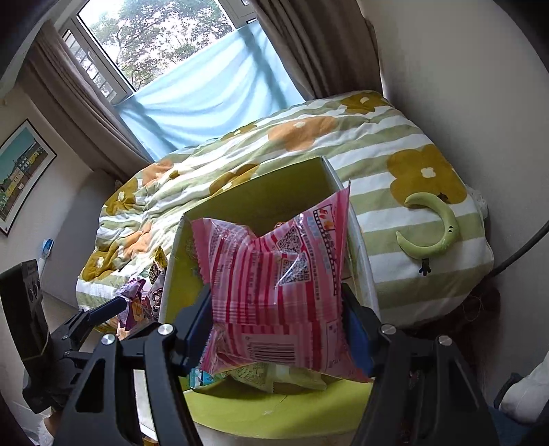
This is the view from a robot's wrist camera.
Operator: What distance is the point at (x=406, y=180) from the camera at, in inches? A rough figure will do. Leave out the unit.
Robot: 20
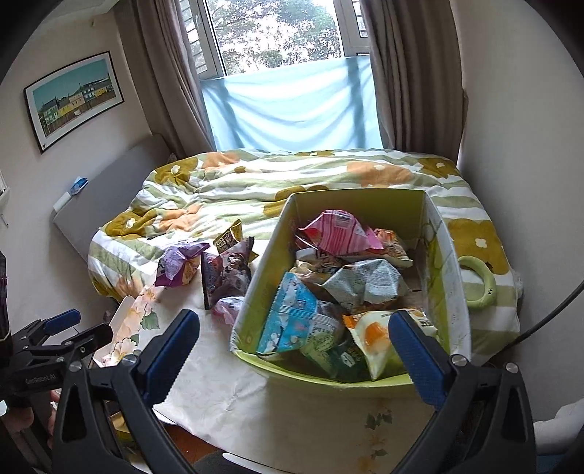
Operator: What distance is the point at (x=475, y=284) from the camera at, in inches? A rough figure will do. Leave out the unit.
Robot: 19
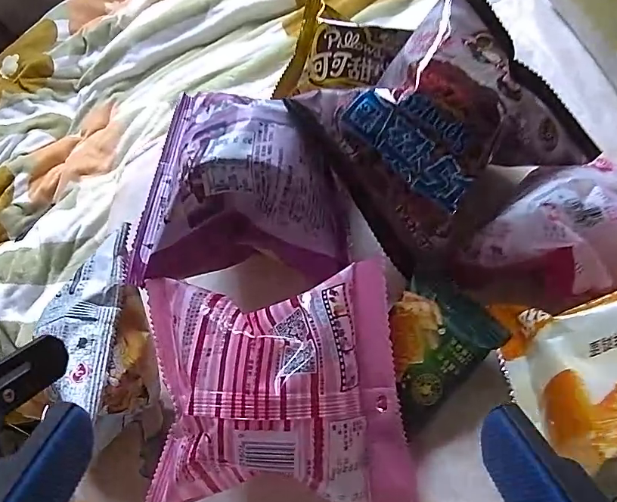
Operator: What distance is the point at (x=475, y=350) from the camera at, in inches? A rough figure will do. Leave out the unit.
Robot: 7
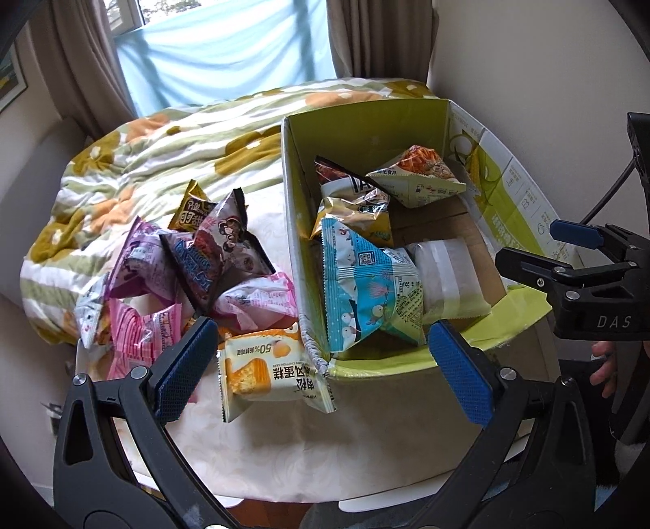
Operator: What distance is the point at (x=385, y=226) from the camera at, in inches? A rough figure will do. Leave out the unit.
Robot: 11
